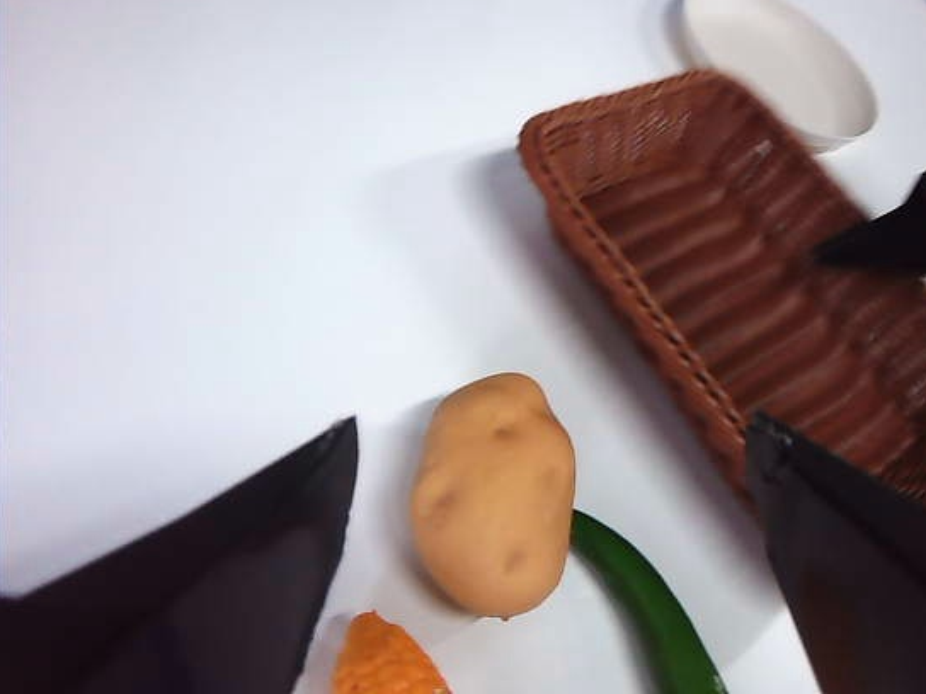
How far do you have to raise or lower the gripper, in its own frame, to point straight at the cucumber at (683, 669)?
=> down: 0.187 m
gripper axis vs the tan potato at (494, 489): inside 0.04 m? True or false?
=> false
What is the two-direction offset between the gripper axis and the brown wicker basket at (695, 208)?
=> right: 0.093 m, down: 0.058 m
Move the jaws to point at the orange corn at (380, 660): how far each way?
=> left: 0.059 m, down: 0.140 m
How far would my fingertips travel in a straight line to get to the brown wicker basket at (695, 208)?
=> 0.397 m
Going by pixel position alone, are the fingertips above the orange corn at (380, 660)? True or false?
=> true
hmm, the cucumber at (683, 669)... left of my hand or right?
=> right
